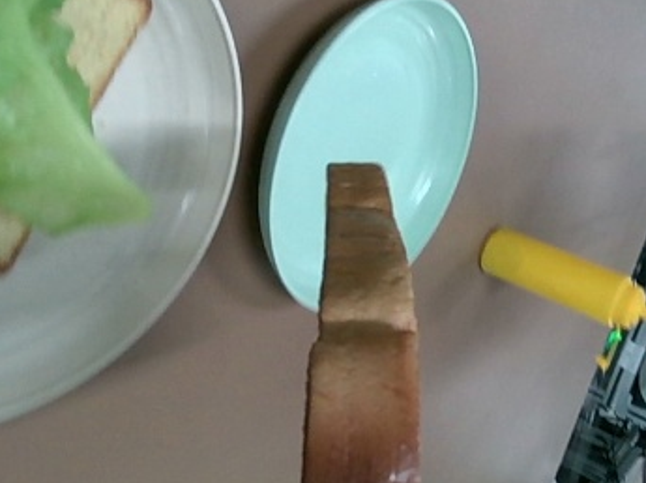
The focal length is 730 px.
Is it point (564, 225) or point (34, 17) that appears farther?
point (564, 225)

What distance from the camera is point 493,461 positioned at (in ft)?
3.40

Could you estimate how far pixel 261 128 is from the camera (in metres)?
0.38

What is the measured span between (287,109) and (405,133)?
140 mm

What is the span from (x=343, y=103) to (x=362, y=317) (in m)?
0.29

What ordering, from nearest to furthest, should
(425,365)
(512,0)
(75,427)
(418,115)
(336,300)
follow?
(336,300) → (75,427) → (418,115) → (512,0) → (425,365)

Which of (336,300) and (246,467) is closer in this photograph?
(336,300)

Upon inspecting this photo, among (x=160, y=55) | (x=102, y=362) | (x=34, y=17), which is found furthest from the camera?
(x=102, y=362)

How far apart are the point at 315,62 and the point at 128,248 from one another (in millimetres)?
126

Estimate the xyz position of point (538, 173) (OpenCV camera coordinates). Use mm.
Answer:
(223, -71, 730)

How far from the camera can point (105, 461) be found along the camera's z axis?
39.2 centimetres

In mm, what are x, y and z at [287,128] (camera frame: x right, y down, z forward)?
(-17, -57, 368)

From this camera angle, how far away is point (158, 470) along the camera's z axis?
42.9cm

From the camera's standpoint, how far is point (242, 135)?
0.37 meters

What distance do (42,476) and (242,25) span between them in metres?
0.23

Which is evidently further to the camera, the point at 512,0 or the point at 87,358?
the point at 512,0

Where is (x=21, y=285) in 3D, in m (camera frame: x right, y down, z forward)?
(-0.119, 0.017, 0.306)

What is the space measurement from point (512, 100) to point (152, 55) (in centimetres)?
38.5

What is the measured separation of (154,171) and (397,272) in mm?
201

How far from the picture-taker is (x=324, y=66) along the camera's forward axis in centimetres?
37.5

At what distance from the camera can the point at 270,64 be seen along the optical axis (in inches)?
14.58

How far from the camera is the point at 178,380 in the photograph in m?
0.41

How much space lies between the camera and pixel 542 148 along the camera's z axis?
0.71m
